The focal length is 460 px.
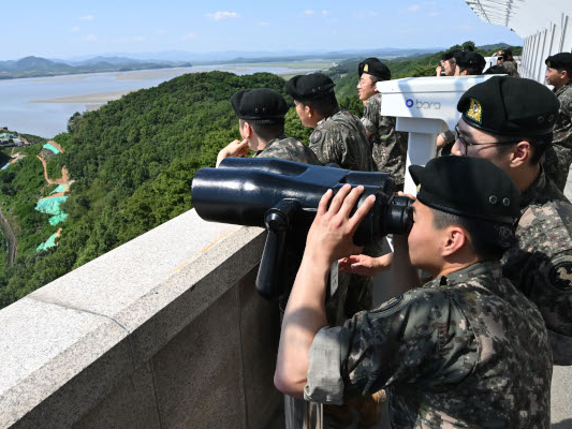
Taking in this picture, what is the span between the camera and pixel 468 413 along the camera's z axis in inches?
47.1

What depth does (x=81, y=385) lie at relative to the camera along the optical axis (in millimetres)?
1272

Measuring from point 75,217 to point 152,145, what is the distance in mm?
18675

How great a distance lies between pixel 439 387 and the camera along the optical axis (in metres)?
1.19

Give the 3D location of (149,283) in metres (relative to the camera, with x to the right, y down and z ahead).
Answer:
(-0.56, 0.29, 1.87)

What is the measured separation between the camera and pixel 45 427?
3.84ft

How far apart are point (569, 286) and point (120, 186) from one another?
7443 cm

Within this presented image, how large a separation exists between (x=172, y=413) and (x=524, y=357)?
51.0 inches

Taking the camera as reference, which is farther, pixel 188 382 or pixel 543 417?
pixel 188 382

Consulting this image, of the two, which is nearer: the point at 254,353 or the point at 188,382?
the point at 188,382

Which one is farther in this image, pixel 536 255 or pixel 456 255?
pixel 536 255

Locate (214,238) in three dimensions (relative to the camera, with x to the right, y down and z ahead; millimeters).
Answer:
(-366, 123, 2312)

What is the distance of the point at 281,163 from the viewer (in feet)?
4.99

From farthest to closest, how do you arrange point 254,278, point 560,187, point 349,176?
1. point 560,187
2. point 254,278
3. point 349,176

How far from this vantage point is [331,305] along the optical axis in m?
2.21

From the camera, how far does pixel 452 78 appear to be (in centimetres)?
367

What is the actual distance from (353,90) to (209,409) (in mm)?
54789

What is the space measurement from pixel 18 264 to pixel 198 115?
37.4m

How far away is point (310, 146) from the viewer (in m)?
3.50

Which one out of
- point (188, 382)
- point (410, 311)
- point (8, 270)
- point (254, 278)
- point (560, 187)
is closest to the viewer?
point (410, 311)

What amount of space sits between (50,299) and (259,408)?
1297 mm

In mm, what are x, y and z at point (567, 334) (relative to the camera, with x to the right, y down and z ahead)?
(1065, 453, 1731)

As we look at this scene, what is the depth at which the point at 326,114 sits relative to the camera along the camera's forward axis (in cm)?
364
